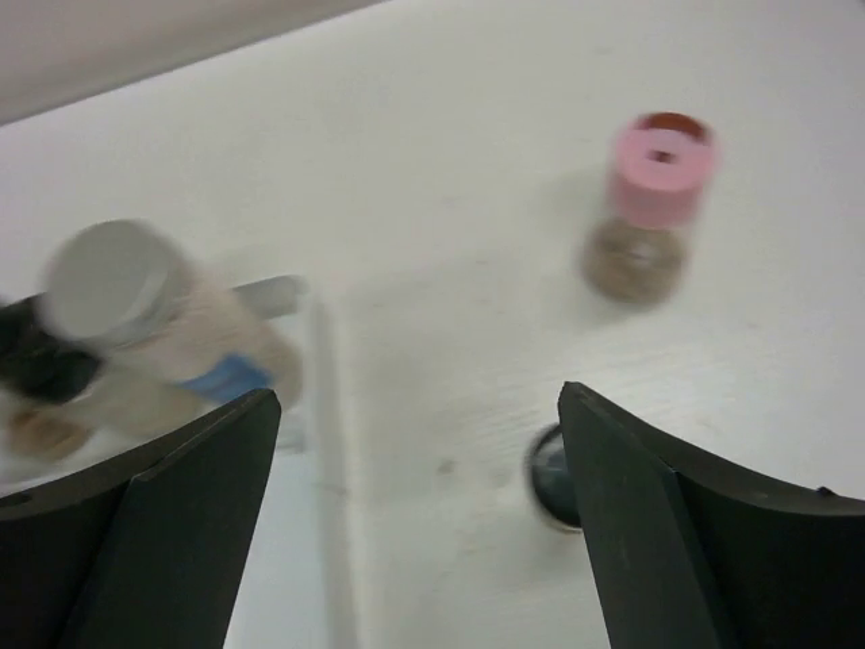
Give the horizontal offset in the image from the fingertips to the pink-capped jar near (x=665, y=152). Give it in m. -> 0.114m right
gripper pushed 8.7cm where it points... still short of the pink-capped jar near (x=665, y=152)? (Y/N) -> Y
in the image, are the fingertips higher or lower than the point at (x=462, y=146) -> lower
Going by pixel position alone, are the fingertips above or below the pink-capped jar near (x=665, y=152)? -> below
